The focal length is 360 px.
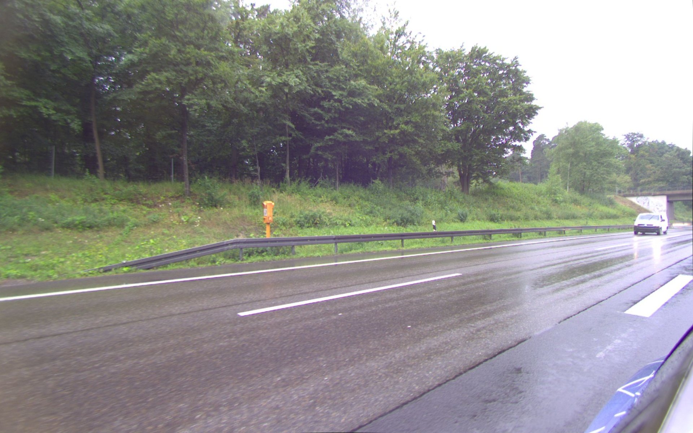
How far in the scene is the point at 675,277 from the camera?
8.66 meters

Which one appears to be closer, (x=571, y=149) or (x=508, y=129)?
(x=508, y=129)

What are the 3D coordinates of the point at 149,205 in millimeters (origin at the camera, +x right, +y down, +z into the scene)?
(-7959, -279, 14829)

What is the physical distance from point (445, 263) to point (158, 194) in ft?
42.0

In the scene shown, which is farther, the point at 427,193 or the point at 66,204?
the point at 427,193

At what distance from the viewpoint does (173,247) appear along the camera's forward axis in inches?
470

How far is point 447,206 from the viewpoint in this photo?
80.8 ft

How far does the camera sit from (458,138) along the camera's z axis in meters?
34.8

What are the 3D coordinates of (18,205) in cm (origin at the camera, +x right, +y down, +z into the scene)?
(-1030, -22, 1144)

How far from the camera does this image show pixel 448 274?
29.6ft

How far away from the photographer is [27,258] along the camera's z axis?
9.45m

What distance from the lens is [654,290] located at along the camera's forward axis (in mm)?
7242

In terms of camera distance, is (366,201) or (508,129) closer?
(366,201)

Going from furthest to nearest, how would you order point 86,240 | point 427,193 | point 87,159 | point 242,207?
point 427,193
point 87,159
point 242,207
point 86,240

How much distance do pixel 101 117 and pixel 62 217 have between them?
22.3 ft

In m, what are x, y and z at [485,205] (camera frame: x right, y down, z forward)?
(12.35, -0.54, 30.88)

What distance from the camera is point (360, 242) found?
16280 millimetres

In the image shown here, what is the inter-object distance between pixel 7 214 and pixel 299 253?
9.13m

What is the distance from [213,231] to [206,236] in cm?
48

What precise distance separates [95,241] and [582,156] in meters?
62.5

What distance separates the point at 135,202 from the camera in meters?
14.7

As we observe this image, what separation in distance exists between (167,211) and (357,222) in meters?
9.09

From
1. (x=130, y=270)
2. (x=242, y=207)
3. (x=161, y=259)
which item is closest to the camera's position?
(x=130, y=270)
